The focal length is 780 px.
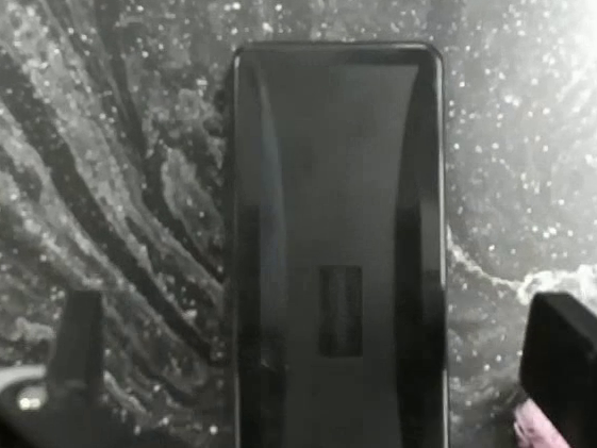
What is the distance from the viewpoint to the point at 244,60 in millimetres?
186

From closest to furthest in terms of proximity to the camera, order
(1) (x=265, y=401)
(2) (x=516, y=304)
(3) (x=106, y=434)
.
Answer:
1. (3) (x=106, y=434)
2. (1) (x=265, y=401)
3. (2) (x=516, y=304)

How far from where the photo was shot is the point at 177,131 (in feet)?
0.668

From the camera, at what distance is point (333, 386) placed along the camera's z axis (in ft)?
0.606

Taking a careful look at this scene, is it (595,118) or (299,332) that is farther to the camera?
(595,118)

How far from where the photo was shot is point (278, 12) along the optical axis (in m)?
0.210

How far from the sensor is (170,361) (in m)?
0.201

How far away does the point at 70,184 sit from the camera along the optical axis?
0.198m

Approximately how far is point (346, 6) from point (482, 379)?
104mm

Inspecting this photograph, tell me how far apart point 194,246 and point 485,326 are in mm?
79

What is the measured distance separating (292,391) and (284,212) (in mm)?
42

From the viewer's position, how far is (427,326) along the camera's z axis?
0.188 metres

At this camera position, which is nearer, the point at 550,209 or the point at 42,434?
the point at 42,434

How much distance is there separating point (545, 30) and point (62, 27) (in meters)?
0.128

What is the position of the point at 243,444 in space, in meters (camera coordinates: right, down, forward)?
(-0.013, 0.052, 0.183)

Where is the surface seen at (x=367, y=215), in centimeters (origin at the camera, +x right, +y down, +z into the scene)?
(1.5, -0.2, 18.7)

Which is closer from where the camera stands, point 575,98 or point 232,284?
point 232,284

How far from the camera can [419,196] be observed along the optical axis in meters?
0.189

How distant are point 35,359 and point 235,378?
2.13 inches

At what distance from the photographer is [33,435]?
10.1cm

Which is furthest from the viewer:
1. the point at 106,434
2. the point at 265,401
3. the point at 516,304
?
the point at 516,304

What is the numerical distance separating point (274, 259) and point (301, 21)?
0.221ft

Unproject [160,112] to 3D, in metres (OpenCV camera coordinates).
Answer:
(-0.036, -0.030, 0.203)
